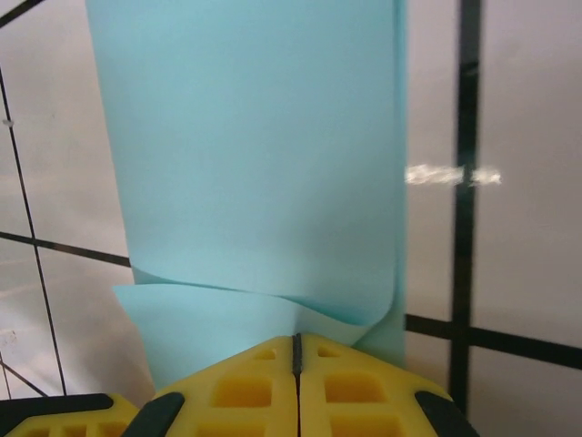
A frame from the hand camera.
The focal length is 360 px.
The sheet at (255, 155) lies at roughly 3.5 in from the camera.
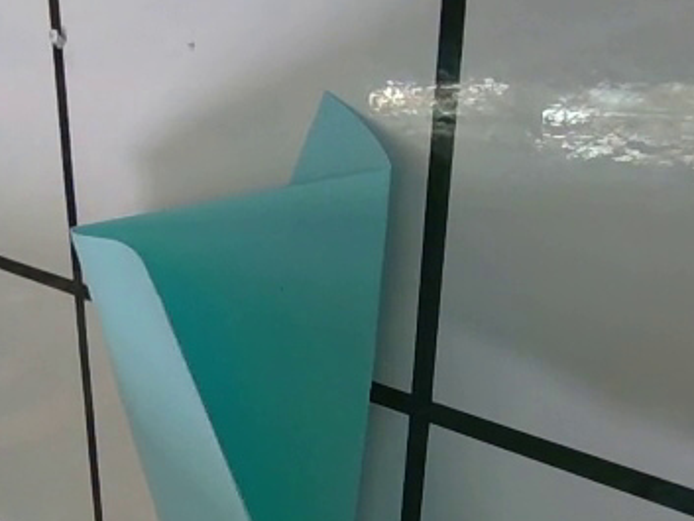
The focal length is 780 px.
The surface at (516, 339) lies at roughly 4.7 in from the camera.
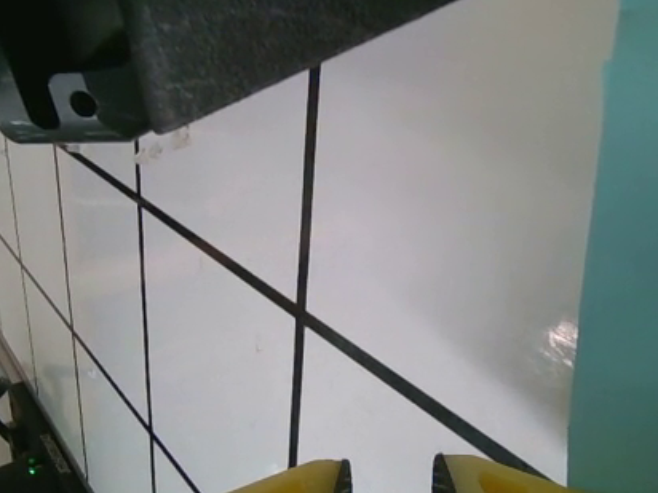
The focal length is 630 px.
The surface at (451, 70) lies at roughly 4.1 in from the camera.
